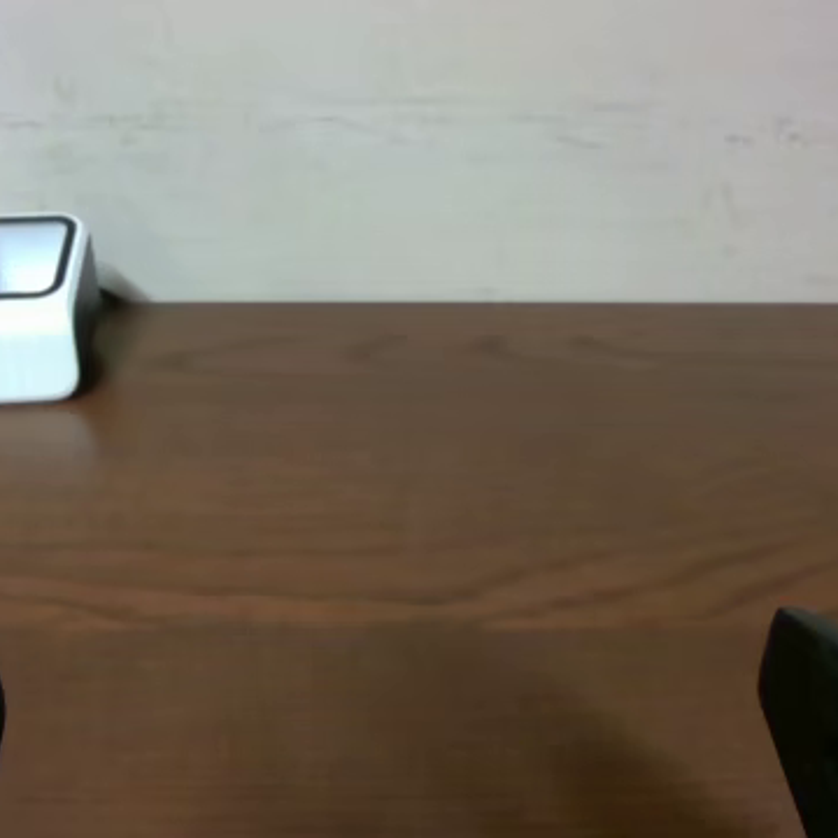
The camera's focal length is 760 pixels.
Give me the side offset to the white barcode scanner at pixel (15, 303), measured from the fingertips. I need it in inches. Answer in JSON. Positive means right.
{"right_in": -8.4}
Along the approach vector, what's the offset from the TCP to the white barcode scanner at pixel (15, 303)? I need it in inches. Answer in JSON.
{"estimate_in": 14.6}
